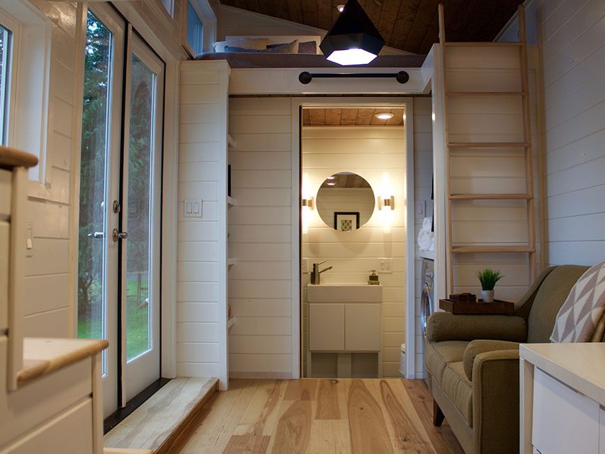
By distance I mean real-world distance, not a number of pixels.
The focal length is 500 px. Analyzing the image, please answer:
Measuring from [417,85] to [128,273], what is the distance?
95.2 inches

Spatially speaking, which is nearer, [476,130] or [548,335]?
[548,335]

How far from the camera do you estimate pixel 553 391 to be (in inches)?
49.7

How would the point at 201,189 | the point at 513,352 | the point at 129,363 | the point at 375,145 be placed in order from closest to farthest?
the point at 513,352 → the point at 129,363 → the point at 201,189 → the point at 375,145

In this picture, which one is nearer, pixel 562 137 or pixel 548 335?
pixel 548 335

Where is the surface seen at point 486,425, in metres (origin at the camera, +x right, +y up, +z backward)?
(0.66, -0.71, -1.77)

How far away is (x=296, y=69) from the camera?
148 inches

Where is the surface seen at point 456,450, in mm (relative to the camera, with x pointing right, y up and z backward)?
(747, -1085, -2407)

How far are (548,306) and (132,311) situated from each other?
227cm

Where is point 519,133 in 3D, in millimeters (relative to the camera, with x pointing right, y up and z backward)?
(1453, 626, -3314)

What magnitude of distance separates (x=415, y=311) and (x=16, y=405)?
3264mm

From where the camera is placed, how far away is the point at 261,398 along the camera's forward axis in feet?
10.8

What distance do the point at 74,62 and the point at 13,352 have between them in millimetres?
1704

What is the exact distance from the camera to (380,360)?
478cm

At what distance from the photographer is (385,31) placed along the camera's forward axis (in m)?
4.52

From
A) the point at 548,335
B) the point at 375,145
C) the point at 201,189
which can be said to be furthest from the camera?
the point at 375,145

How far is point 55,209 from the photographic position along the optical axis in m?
2.01

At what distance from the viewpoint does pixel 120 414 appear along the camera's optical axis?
2.60m

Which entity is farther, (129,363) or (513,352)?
(129,363)

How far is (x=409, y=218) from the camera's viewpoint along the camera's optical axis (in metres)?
3.79

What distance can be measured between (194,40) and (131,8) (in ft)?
6.03

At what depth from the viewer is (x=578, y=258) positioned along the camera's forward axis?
8.91ft

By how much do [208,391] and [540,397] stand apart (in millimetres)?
2287
